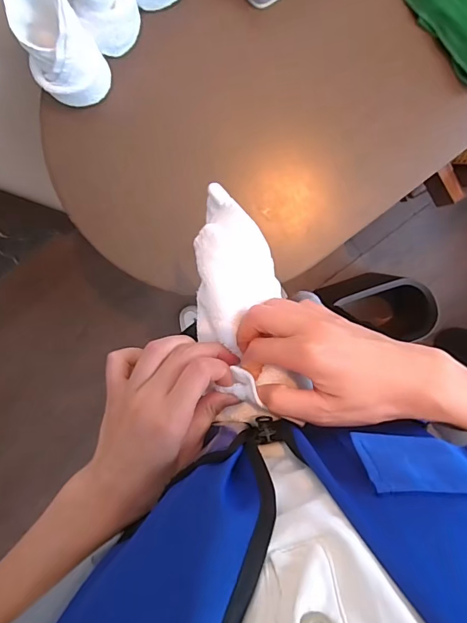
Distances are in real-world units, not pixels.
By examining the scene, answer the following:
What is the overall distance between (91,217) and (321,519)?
513 mm

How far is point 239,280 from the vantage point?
12.28 inches

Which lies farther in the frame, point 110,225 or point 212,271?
point 110,225

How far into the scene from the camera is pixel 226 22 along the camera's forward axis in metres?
0.58

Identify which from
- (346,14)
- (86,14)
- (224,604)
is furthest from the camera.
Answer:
(346,14)

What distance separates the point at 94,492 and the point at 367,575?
19.3 cm

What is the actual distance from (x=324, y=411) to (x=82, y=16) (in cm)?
52.4

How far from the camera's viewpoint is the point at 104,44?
0.54 m

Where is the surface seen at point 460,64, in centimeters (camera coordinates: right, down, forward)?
(29.4, -32.1, 55.6)

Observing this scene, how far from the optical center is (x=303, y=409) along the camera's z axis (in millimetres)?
279

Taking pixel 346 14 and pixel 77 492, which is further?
pixel 346 14

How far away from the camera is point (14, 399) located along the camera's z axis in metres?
1.64

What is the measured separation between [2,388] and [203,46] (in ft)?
4.76

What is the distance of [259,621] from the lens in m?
0.16

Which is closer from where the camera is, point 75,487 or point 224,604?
point 224,604

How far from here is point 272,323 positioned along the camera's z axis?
29.8cm

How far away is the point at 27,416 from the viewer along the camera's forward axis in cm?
168.2

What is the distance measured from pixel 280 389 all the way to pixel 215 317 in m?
0.07

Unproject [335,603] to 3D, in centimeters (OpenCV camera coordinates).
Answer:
(3.7, 10.7, 16.1)

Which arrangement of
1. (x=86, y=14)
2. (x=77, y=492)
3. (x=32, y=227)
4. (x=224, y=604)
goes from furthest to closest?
(x=32, y=227) → (x=86, y=14) → (x=77, y=492) → (x=224, y=604)

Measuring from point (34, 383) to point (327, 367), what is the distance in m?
1.60

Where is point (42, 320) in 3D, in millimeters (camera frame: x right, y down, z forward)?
(-660, 32, 1545)

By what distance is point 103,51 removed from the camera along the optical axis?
1.813 ft
